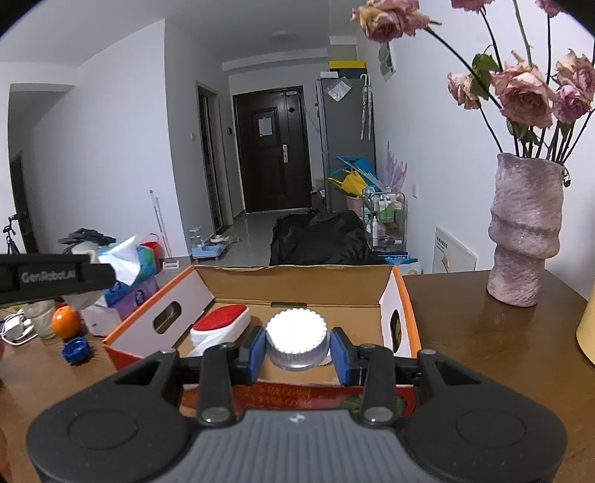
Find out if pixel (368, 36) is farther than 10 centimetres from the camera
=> Yes.
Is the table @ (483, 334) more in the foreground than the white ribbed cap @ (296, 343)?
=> No.
